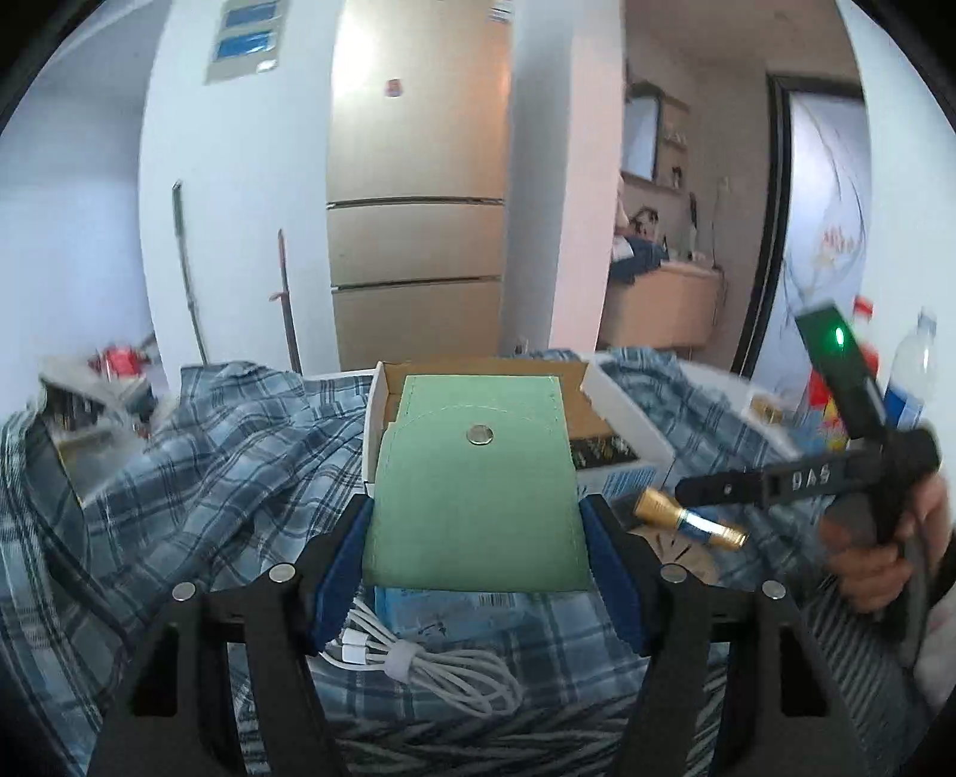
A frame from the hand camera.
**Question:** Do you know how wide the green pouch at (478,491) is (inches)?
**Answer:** 2.7 in.

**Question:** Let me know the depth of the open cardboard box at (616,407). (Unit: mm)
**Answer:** 362 mm.

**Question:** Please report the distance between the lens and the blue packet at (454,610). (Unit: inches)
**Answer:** 6.6 in.

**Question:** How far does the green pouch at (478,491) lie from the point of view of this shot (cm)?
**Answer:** 11.7 cm.

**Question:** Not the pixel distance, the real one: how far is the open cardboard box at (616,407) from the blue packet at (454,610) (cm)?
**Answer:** 26.8 cm.

